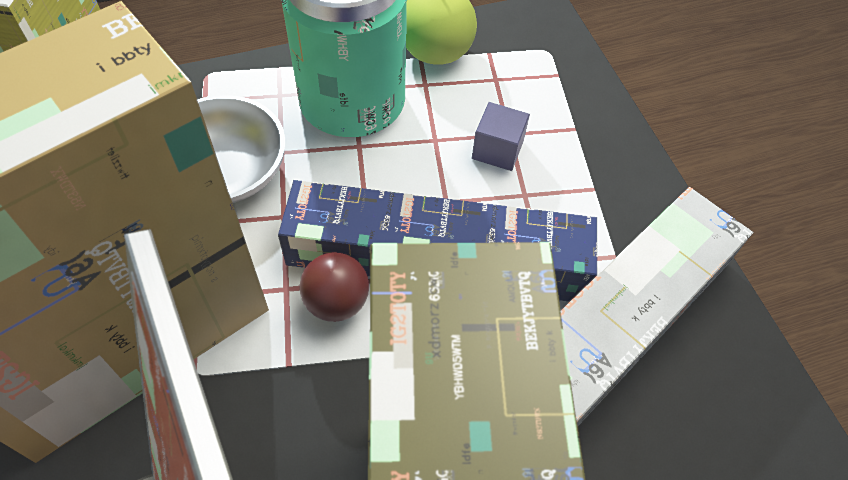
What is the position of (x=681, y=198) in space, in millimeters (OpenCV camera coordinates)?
(168, -27, 462)

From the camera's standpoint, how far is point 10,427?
1.182ft

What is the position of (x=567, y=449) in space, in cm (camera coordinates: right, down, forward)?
(4.3, 6.3, 21.3)

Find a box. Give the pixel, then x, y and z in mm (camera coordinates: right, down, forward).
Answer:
(645,294), at (132, 33, 424)

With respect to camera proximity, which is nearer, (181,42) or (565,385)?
(565,385)

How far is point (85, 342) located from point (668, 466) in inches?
12.82

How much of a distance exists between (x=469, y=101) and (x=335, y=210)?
16.6 cm

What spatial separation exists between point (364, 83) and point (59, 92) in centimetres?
23.4

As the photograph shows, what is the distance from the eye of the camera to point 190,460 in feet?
0.64

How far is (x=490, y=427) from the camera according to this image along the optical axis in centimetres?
21.6

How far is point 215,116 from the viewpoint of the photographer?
521 mm

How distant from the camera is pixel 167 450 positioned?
0.826 ft

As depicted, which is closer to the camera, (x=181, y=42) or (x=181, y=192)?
(x=181, y=192)

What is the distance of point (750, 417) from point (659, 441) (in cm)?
6.0

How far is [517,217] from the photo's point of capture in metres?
0.45

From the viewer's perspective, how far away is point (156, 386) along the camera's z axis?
0.23m

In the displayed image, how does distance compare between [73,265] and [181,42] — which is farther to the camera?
[181,42]

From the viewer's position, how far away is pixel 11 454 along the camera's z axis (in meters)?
0.40
